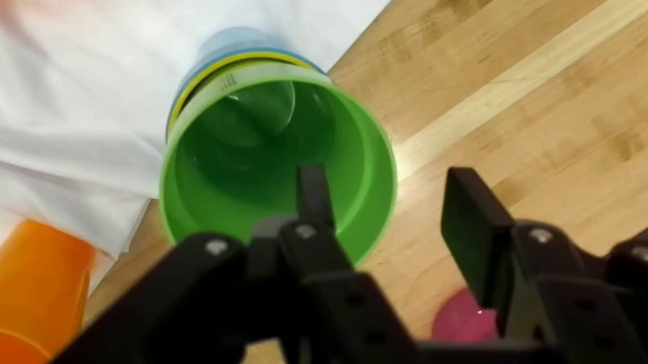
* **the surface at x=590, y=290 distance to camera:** 10.4 centimeters
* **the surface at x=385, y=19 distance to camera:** 41.6 centimeters
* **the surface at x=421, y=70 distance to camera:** 43.6 centimeters
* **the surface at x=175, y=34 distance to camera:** 39.0 centimeters
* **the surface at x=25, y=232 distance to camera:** 40.3 centimeters
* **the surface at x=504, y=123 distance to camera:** 46.7 centimeters
